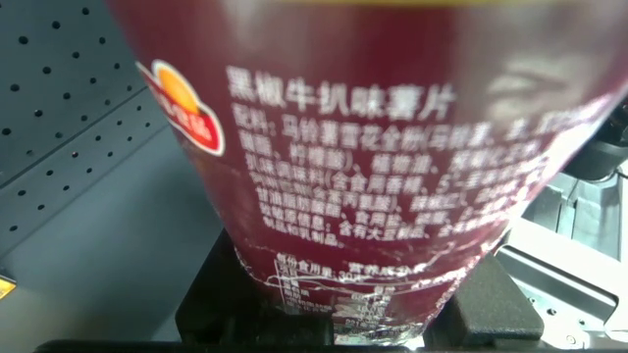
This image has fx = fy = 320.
Euclidean distance the surface at (169, 331) to the surface at (170, 315) ... 1.2cm.
camera range to the surface at (194, 262) ... 27.6cm.
range to the surface at (169, 331) ... 24.7cm.
the surface at (201, 248) compared to the surface at (502, 111), nearer ... The surface at (502, 111).
depth at the surface at (520, 72) ... 3.2cm.
distance camera to the surface at (519, 90) ... 3.3cm.
the surface at (170, 315) camera depth ... 25.3cm.
est. distance the surface at (502, 111) to the surface at (194, 262) ... 28.1cm.
